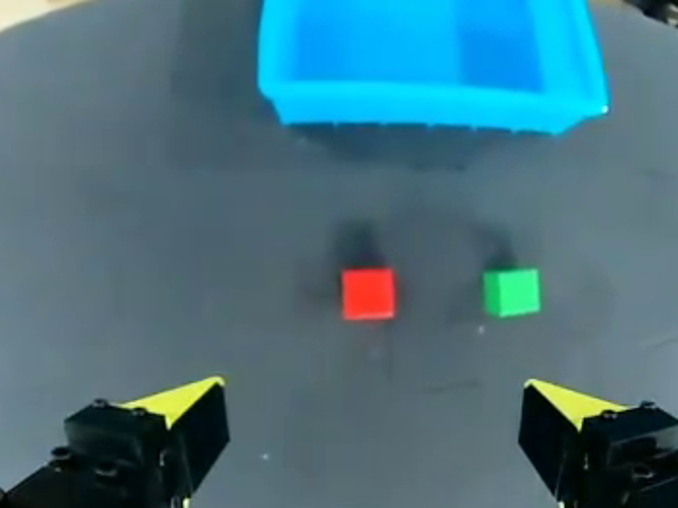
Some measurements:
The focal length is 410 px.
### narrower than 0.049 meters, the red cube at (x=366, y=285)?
yes

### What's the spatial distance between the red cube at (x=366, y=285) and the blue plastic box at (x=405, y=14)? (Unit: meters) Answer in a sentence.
It's about 0.220 meters.

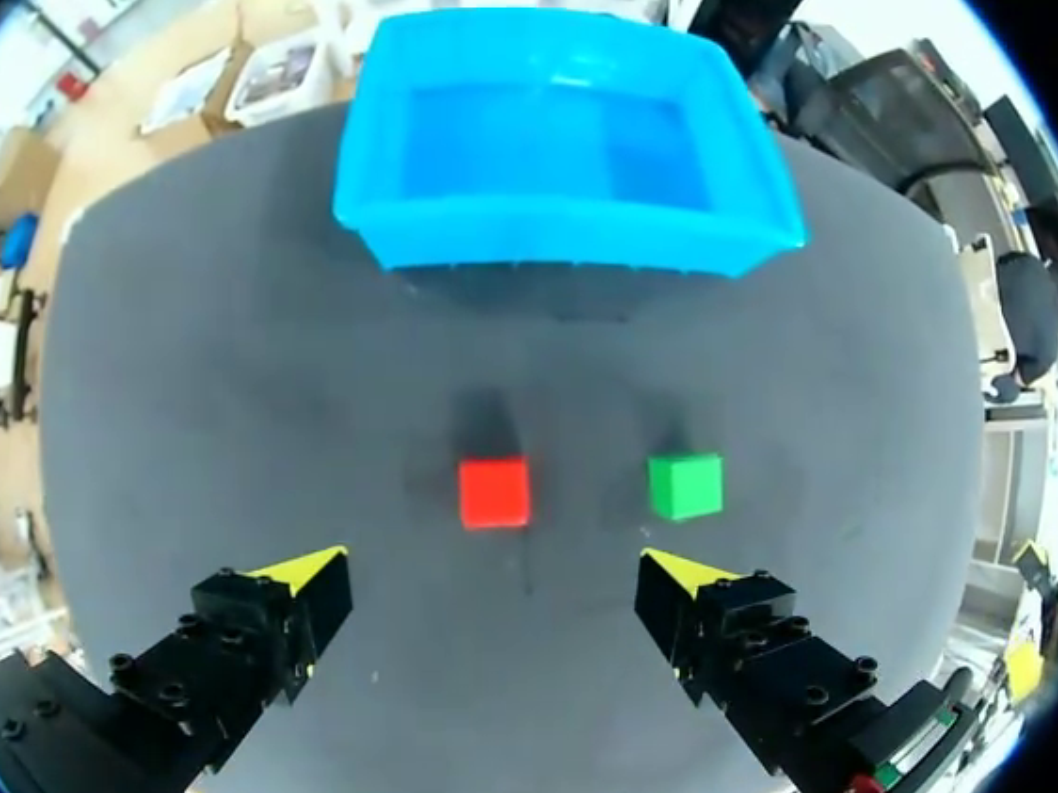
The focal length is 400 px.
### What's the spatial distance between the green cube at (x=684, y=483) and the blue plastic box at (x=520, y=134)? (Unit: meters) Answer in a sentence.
It's about 0.231 meters.

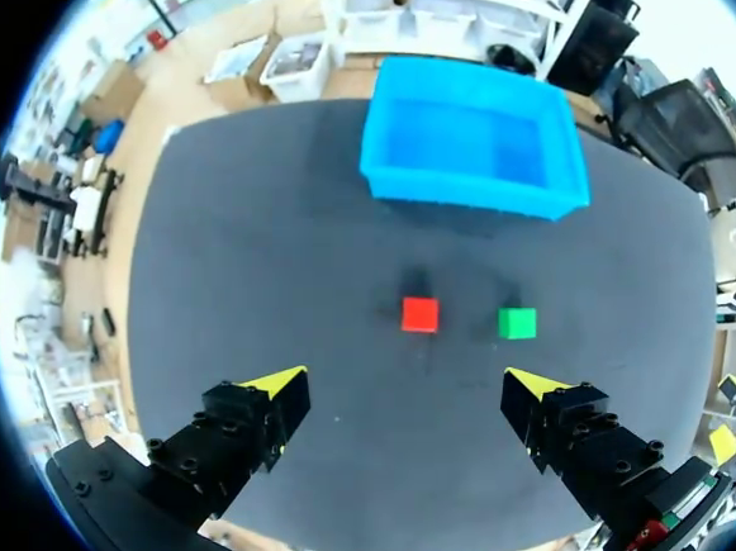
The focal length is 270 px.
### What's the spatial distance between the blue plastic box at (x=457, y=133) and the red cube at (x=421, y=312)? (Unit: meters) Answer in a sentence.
It's about 0.222 meters.

